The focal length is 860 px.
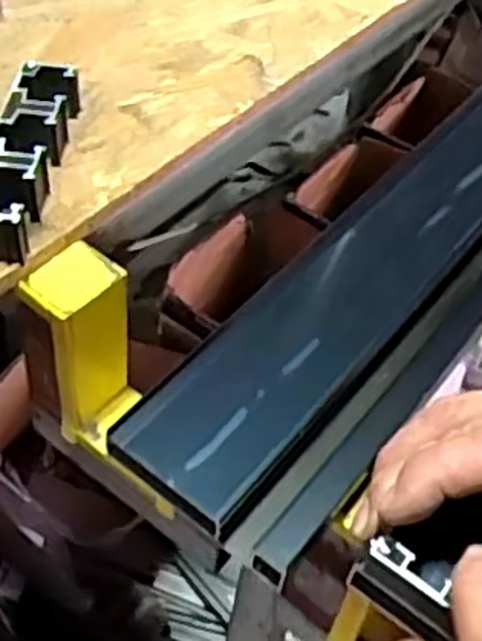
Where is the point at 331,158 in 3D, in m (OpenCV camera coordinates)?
(0.119, -0.215, 1.137)

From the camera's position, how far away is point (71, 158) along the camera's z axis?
19.34 inches

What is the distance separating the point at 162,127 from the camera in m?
0.514

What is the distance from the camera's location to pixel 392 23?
645 millimetres

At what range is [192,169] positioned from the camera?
1.721 ft

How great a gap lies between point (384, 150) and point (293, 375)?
0.846m

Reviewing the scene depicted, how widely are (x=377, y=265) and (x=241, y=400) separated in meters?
0.114

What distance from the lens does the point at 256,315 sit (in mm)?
417

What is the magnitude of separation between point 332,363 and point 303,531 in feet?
0.300

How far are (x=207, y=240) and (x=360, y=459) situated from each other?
0.688 meters

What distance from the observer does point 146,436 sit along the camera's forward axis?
36.4 centimetres

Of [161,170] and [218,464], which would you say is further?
[161,170]

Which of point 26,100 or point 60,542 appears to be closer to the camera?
point 26,100

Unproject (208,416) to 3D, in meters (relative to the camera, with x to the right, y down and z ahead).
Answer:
(-0.014, 0.042, 0.377)

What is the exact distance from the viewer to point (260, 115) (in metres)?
0.556

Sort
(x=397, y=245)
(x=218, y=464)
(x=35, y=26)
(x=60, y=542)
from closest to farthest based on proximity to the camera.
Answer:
(x=218, y=464) < (x=397, y=245) < (x=35, y=26) < (x=60, y=542)

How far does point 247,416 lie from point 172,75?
27.0 cm

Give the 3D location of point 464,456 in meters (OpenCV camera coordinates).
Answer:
(0.078, 0.047, 0.305)

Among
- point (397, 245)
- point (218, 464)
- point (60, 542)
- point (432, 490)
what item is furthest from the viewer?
point (60, 542)

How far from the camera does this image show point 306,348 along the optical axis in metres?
0.407

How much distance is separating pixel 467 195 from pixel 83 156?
0.725ft

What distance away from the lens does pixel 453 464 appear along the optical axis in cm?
30.5

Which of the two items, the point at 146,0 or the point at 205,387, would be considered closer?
the point at 205,387
